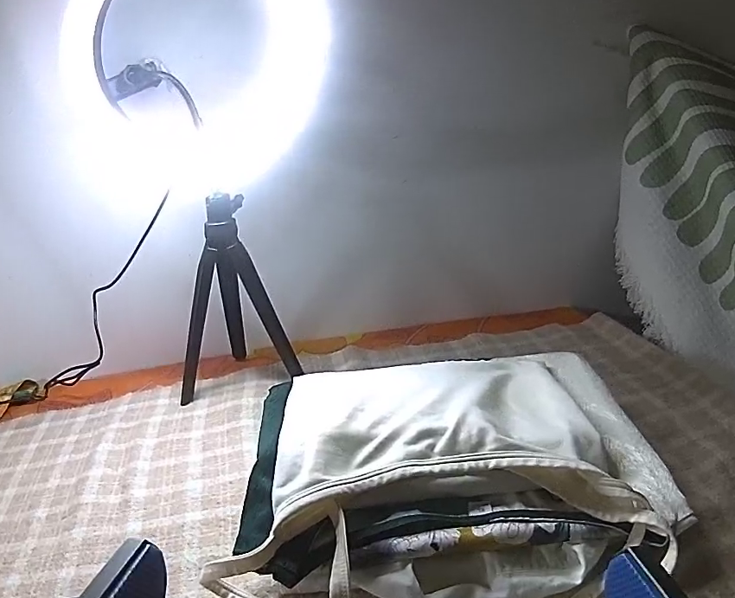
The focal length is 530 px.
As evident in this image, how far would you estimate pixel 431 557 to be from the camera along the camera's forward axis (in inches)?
10.18

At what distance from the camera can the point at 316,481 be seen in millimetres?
275

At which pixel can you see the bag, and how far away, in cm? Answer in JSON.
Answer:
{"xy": [437, 435], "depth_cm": 31.2}

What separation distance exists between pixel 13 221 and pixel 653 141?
0.765 meters

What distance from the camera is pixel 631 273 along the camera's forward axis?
2.032ft

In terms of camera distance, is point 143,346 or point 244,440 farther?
point 143,346

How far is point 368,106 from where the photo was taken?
57.3cm

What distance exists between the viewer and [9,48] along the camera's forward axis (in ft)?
1.427

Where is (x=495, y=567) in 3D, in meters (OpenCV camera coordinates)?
(0.070, 0.144, 0.255)

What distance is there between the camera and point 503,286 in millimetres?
675

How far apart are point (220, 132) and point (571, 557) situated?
0.439m

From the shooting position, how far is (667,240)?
0.571 metres

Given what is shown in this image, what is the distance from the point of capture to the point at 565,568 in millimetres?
251

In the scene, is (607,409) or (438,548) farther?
(607,409)

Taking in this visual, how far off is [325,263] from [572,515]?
42.4 centimetres

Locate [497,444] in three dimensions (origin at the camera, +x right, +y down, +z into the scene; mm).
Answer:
(78, 85, 299)

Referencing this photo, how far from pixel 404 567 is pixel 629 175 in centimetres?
56.8

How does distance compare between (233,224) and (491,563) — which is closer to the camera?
(491,563)
